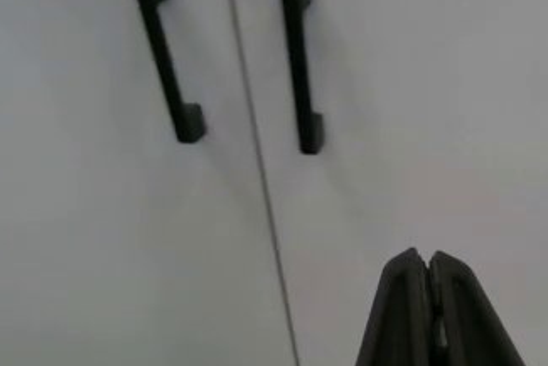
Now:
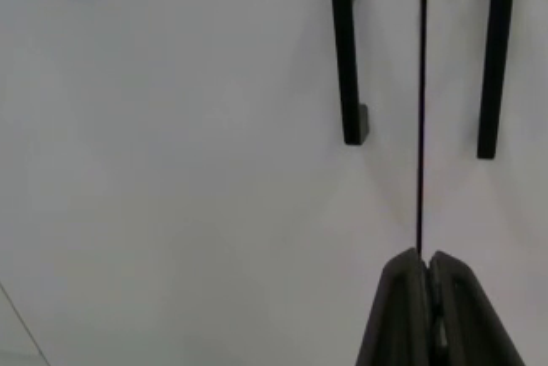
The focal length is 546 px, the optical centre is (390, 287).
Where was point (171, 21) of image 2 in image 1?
[2, 22]
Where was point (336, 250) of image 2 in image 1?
[197, 247]
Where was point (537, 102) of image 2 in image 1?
[354, 99]
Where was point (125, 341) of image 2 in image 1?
[15, 342]
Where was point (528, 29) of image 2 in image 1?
[332, 29]
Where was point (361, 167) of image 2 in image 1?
[206, 165]
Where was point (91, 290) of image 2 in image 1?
out of view
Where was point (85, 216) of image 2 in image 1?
out of view
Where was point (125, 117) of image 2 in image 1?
out of view
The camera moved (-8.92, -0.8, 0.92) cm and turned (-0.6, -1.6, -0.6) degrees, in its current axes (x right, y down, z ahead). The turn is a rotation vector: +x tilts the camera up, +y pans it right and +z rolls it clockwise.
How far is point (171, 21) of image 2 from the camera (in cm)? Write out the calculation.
In image 1: (2, 22)
Lens distortion: too large to triangulate
Estimated depth ≈ 30.3 cm
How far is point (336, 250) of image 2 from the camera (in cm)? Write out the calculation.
In image 1: (197, 247)
Lens distortion: small
Without the rotation = (197, 247) rotated by (0.6, 1.6, 0.6) degrees = (214, 240)
Parallax in x = 214 - 336 = -122 px
Pixels from centre = 214 - 390 = -176 px
Depth = (focal length × move right - pixels from centre × move ahead) / parallax = (546 × (-8.92) - (-176) × 0.92) / (-122) = (-4870.32 - (-161.92)) / (-122) = -4708.4 / (-122) = 38.6 cm
